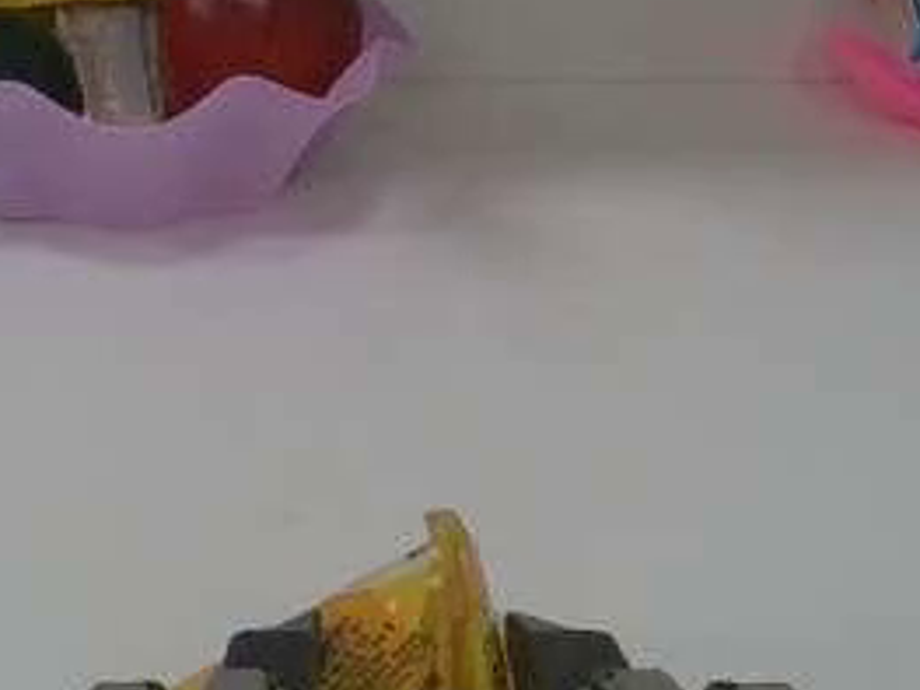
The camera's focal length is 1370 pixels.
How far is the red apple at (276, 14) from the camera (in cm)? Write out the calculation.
Actual size ≈ 7.0 cm
Opposite edges: (164, 30), (358, 3)
Size in the image = √((358 - 164)² + (30 - 3)²) = 196 px
Distance from the camera = focal length · actual size / size in the image = 1370 · 7.0 / 196 = 48.9 cm
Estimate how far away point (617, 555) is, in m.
0.32
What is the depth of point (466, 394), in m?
0.38
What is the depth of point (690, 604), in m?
0.30
